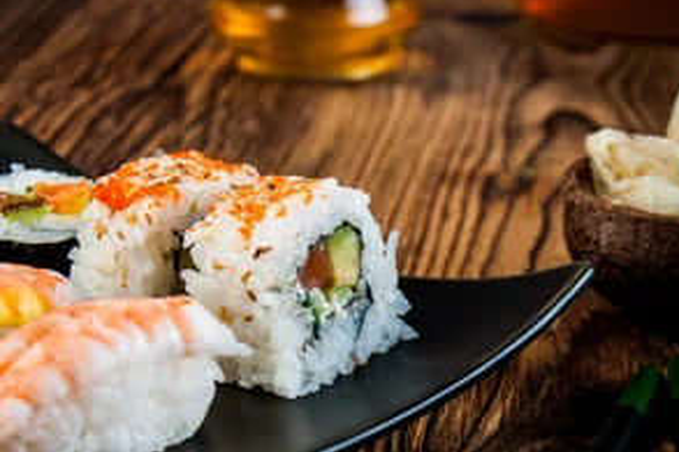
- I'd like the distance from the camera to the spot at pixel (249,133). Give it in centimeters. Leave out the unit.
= 75.5
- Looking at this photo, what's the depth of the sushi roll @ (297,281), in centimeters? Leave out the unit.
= 53.9
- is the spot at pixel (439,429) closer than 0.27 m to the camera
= no
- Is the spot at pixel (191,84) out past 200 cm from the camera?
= no
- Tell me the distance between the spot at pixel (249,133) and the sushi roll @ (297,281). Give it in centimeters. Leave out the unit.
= 22.5
